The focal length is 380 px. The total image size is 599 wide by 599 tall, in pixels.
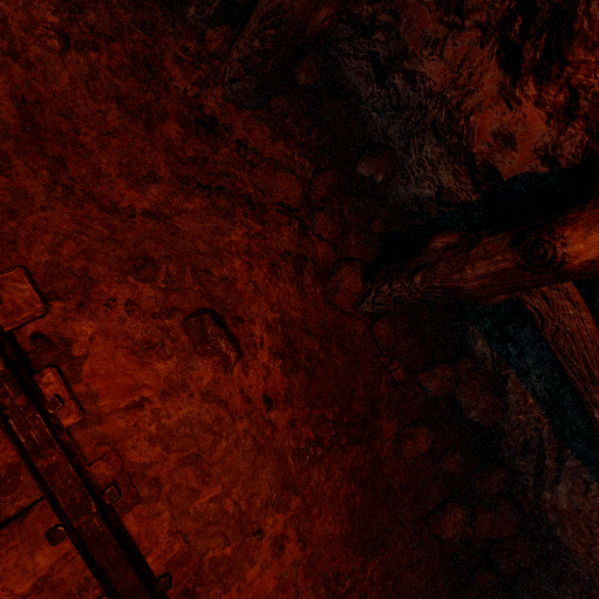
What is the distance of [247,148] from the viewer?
7.48 ft

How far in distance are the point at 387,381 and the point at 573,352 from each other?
1.01m

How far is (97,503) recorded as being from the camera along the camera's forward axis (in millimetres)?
1444

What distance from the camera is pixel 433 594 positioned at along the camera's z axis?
7.95 ft

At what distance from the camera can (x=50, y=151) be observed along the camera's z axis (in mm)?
1649

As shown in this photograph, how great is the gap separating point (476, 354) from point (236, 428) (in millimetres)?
2103

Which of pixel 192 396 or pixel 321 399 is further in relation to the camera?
pixel 321 399

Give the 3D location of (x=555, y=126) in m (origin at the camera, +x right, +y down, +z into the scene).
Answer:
(1.30, -0.89, 1.91)

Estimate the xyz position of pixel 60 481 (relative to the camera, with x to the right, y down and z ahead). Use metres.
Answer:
(-0.84, 0.63, 1.33)

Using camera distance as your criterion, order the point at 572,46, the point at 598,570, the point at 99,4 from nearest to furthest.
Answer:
the point at 572,46 < the point at 99,4 < the point at 598,570

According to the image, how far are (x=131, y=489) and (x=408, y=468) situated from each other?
169cm

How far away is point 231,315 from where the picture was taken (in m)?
1.90

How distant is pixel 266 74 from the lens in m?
2.04

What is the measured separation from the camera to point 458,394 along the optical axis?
282cm

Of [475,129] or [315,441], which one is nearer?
[315,441]

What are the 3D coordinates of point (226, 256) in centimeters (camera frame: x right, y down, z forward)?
(-39, -24, 199)

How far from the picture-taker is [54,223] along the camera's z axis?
1650 mm

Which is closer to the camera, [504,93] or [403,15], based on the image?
[504,93]

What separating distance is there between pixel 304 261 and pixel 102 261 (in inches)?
44.1

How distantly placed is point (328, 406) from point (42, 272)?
1566mm

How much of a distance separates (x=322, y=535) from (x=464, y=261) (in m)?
1.52

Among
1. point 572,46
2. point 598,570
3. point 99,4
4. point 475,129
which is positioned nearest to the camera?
point 572,46

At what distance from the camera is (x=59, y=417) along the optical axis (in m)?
1.43
